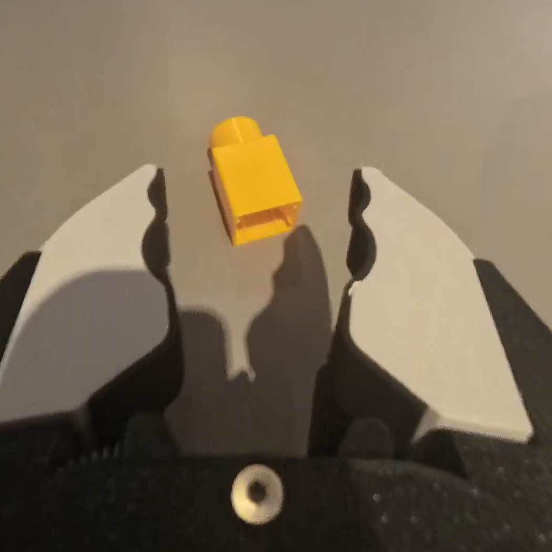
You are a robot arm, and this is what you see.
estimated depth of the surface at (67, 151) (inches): 8.4
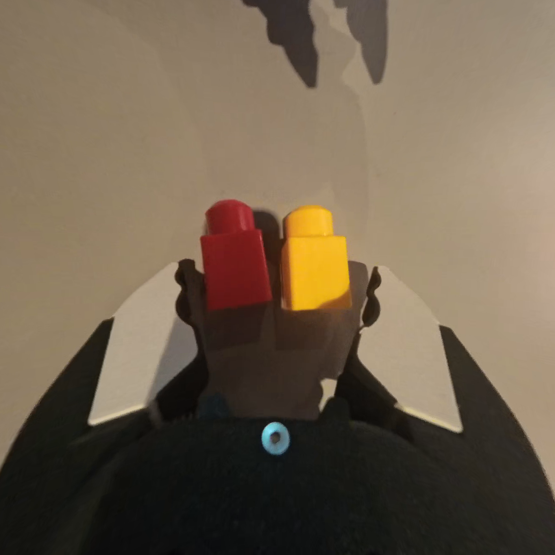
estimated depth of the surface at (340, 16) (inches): 6.8
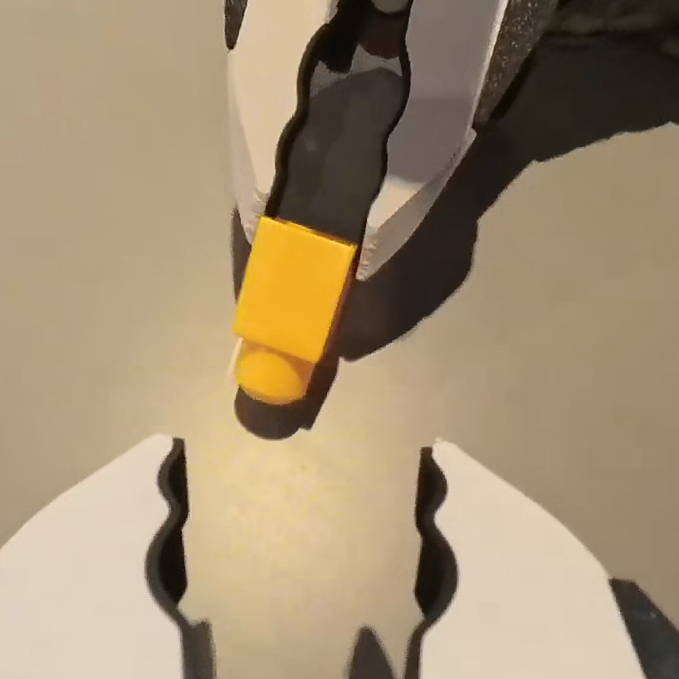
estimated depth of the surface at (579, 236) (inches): 12.2
